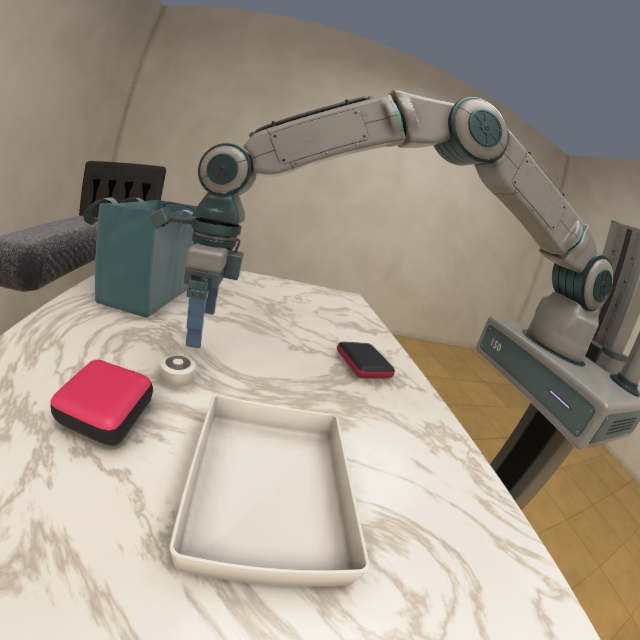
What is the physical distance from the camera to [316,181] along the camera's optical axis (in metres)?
2.39

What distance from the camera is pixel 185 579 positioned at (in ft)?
0.64

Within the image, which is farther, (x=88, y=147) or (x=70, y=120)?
(x=88, y=147)

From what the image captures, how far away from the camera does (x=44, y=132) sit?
1.04 metres

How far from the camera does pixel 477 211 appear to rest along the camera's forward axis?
105.49 inches

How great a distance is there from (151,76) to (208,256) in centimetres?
275.9

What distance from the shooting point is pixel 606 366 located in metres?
0.49

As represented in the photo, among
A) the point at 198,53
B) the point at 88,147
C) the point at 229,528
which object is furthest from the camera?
the point at 198,53

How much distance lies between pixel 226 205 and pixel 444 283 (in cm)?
293.3

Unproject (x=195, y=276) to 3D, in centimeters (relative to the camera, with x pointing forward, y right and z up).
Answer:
(37.2, -16.0, 5.6)

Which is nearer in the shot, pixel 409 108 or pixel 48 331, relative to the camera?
pixel 409 108

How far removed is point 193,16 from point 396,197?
2534 mm

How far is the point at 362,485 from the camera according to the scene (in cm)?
36.9

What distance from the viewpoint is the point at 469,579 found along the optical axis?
24.1 centimetres

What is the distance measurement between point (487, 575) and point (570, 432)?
0.26 m

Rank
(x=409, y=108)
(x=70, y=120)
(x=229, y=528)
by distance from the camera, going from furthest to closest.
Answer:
1. (x=70, y=120)
2. (x=409, y=108)
3. (x=229, y=528)

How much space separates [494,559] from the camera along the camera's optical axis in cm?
26.6

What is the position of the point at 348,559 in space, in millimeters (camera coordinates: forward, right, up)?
(255, 30, -251)

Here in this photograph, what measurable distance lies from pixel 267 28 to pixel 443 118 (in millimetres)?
2680

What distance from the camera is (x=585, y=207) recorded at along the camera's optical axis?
2343mm

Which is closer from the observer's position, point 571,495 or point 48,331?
point 48,331

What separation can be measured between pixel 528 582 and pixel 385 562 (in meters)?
0.21

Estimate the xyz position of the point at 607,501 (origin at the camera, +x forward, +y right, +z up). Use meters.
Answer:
(1.168, 1.944, -1.227)
